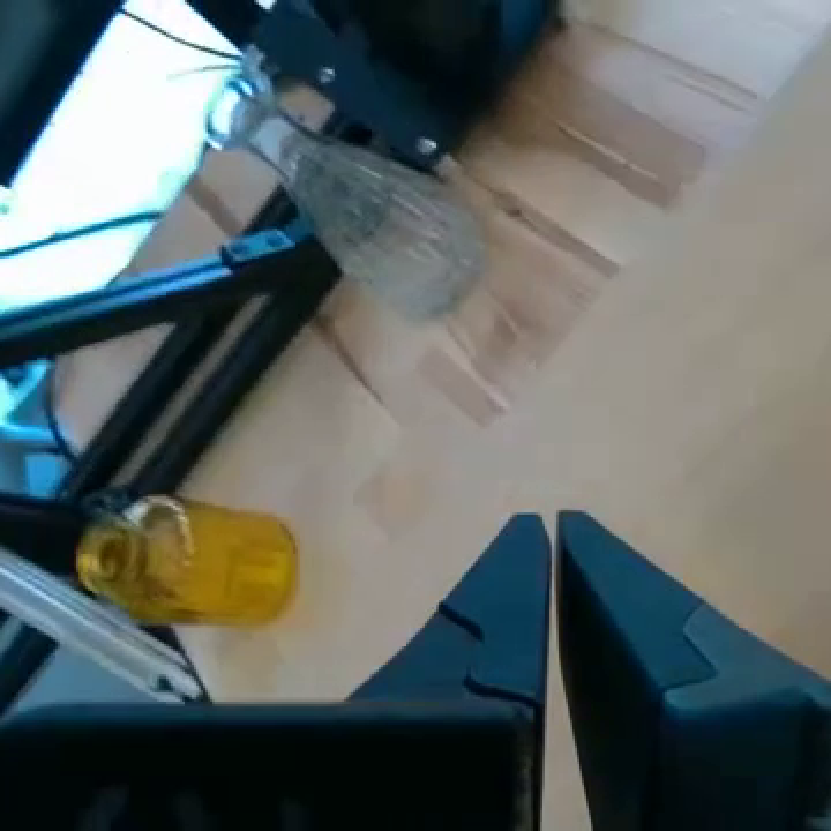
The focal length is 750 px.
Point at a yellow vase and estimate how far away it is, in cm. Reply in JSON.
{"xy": [185, 566], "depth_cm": 35.4}
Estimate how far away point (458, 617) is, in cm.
7.2
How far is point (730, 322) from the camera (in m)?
0.17
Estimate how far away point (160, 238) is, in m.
0.55
